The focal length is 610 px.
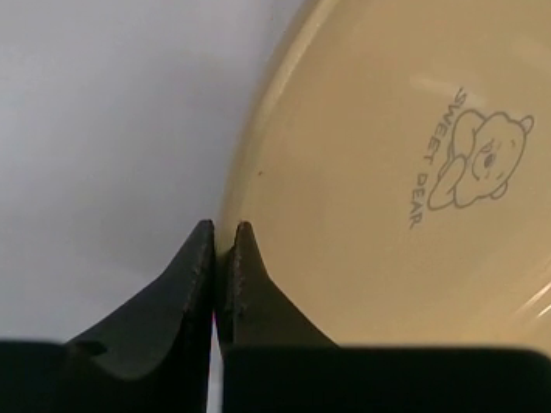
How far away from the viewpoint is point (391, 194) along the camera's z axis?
175 millimetres

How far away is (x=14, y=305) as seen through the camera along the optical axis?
39.1 cm

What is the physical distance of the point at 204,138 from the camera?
0.461m

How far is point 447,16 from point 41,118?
1.051 ft

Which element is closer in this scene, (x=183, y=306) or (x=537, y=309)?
(x=183, y=306)

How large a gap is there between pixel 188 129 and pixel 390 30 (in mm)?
322

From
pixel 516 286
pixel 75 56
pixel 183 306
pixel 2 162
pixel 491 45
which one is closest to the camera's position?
pixel 183 306

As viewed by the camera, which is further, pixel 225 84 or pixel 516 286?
pixel 225 84

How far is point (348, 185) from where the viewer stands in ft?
0.543

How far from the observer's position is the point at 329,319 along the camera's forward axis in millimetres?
187

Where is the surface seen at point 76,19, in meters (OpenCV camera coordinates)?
(-0.140, -0.131, 0.413)

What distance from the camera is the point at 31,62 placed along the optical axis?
1.305ft

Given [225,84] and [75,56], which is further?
[225,84]

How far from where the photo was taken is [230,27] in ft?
1.556

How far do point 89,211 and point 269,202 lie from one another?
291mm

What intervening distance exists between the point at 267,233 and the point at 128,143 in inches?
11.63

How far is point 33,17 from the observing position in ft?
1.308

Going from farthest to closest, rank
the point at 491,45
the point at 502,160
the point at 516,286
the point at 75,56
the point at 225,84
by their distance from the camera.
the point at 225,84 > the point at 75,56 > the point at 516,286 > the point at 502,160 > the point at 491,45

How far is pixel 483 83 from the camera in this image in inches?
6.64

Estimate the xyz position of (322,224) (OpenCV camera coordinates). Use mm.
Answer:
(12, 5, 168)

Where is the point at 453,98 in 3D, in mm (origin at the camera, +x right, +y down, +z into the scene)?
(49, -30, 167)

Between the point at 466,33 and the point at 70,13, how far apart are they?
332 millimetres
